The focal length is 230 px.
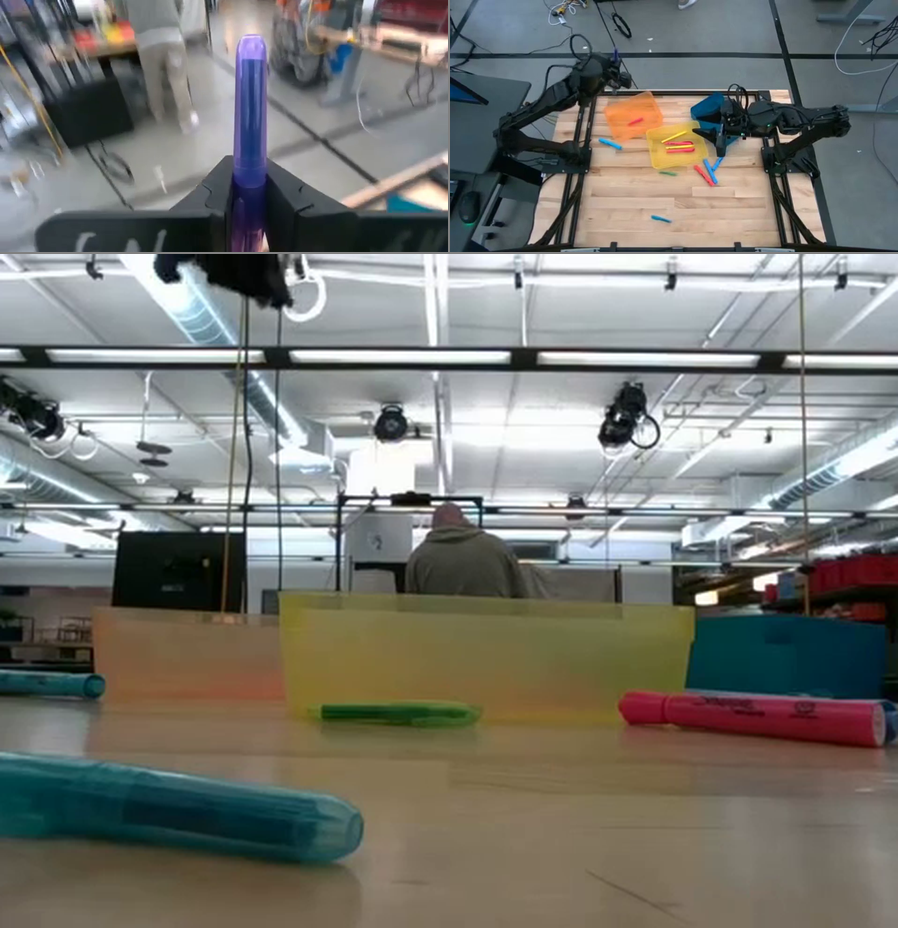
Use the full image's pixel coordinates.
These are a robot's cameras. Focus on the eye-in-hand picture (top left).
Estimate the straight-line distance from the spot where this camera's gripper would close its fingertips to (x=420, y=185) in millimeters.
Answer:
727

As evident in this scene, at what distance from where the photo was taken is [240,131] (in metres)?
0.081

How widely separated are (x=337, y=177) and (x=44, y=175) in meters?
2.511

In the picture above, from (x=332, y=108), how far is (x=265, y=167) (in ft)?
9.591

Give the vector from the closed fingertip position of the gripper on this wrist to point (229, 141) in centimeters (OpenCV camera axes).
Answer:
(2.9, 11.5, 213.5)

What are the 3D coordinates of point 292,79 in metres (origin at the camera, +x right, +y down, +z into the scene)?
(0.952, -0.692, 3.216)

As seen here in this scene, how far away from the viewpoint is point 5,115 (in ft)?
7.752

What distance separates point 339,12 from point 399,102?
134.8 cm

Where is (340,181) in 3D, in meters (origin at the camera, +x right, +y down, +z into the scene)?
(0.899, 0.414, 1.768)

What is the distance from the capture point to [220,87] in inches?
130.42

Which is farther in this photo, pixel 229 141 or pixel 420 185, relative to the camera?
pixel 229 141

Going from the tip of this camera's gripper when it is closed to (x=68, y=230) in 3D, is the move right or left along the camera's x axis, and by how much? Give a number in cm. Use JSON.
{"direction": "left", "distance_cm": 3.4}

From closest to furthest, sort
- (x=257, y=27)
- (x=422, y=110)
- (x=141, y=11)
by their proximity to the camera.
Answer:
1. (x=141, y=11)
2. (x=422, y=110)
3. (x=257, y=27)

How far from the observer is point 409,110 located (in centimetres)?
256.2

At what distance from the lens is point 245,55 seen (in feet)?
0.259

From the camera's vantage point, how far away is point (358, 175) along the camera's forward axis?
5.932 feet

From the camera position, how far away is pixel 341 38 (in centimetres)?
227.7

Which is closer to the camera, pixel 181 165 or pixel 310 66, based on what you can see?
pixel 181 165

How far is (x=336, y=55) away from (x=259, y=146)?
3.647 metres

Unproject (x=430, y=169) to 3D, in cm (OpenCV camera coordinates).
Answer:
(57.0, 11.6, 62.4)

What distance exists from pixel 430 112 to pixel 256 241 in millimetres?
3317

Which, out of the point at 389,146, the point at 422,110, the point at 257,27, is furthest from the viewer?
the point at 257,27

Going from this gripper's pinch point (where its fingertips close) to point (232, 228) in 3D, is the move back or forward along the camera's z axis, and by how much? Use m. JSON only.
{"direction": "back", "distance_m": 0.026}

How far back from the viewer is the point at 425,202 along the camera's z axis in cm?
56.0

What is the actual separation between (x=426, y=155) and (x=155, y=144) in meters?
2.473

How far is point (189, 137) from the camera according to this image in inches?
91.79

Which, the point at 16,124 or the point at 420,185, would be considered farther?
the point at 16,124
